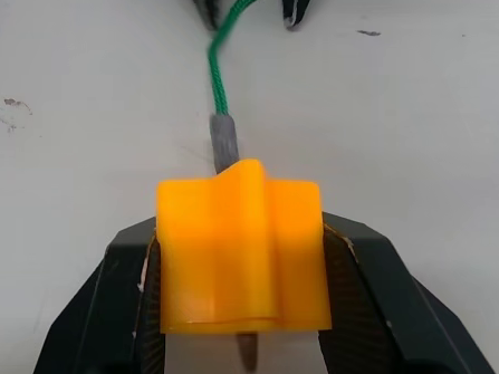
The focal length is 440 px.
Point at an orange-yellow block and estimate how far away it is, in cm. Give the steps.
Pixel: (240, 232)
Opposite edges: (238, 163), (246, 331)
Size in pixels = √((246 - 238)² + (331 - 163)²) = 168 px
Real size ≈ 3.0 cm
Depth = focal length · real size / size in pixels = 440 · 3.0 / 168 = 7.9 cm
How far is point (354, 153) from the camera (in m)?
0.11
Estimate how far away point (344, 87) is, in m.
0.11
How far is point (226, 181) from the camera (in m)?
0.08
